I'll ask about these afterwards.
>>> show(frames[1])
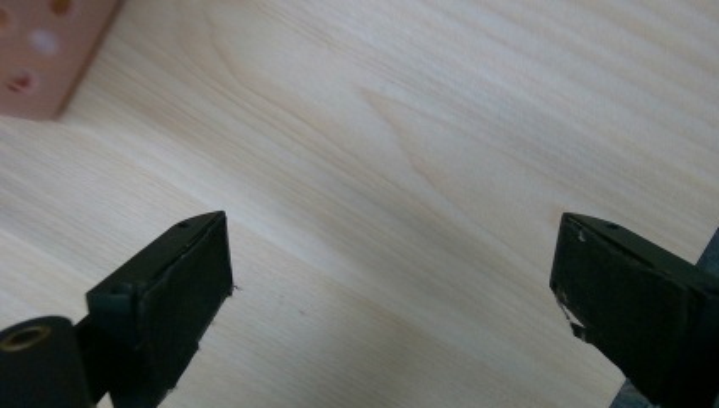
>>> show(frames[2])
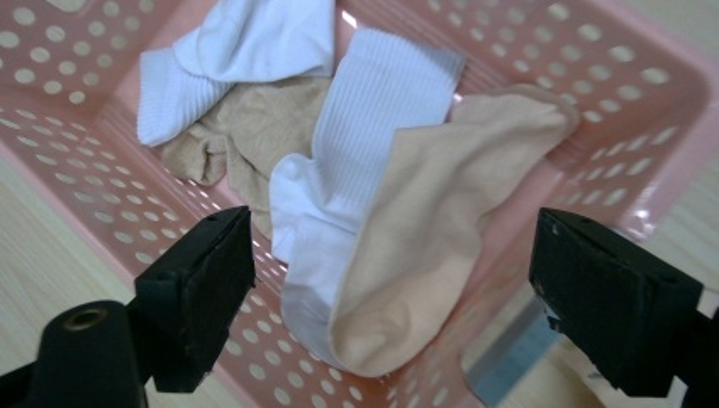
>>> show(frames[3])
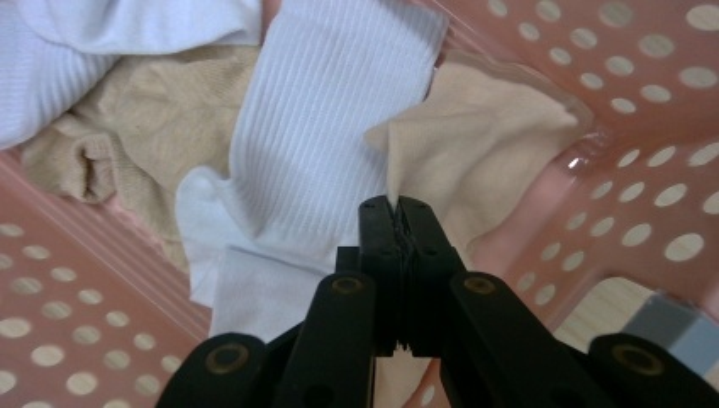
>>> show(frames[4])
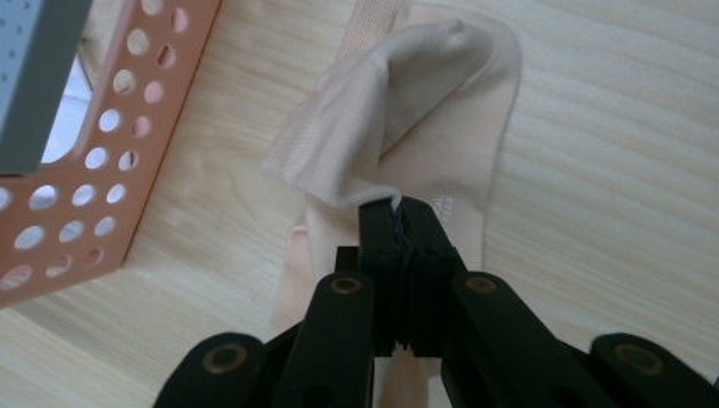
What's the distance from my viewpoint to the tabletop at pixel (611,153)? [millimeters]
Around 141 millimetres.
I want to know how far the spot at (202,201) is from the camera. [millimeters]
About 171 millimetres from the camera.
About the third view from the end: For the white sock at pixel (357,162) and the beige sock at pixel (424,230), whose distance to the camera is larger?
The white sock is the farther one.
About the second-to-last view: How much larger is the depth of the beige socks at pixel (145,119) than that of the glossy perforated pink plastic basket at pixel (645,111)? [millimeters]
21 millimetres behind.
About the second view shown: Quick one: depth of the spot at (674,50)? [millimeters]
It's 131 millimetres away.
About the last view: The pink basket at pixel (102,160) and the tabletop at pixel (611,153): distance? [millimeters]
Around 195 millimetres, point to point.
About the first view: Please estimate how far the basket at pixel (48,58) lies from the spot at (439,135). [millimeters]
Roughly 145 millimetres in a straight line.
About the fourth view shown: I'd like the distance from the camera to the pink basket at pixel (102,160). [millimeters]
About 140 millimetres.
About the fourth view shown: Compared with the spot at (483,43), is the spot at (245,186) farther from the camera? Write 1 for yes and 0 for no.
1
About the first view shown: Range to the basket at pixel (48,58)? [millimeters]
The camera is 130 millimetres from the basket at pixel (48,58).
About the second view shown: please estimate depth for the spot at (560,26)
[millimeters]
Its depth is about 156 millimetres.
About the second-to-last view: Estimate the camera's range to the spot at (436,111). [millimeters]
That's 138 millimetres.
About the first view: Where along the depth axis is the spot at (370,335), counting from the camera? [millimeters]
The camera is 146 millimetres from the spot at (370,335).
